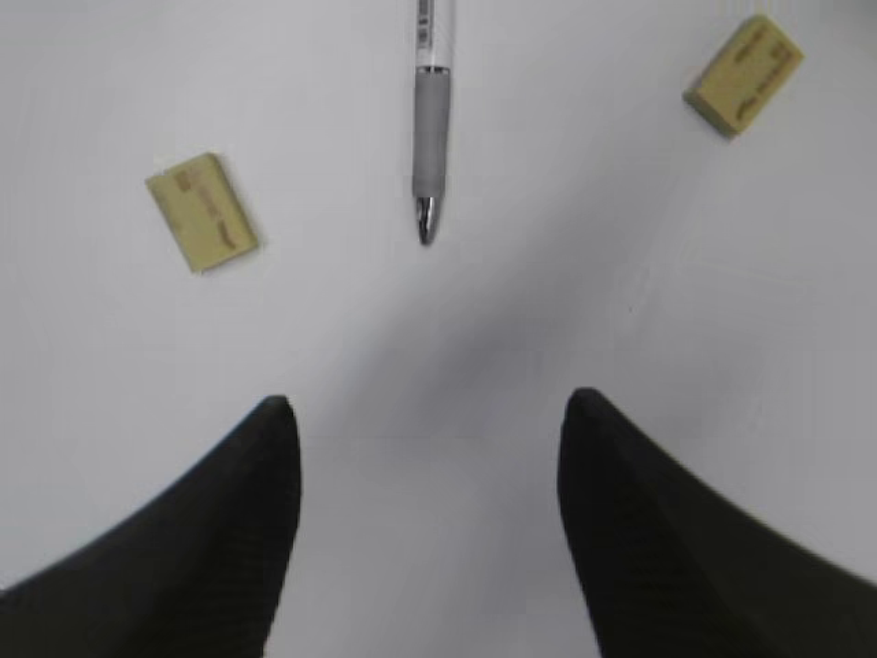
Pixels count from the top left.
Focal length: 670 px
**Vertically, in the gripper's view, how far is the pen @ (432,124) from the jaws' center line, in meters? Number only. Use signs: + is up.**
0.037

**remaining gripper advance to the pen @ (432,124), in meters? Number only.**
0.120

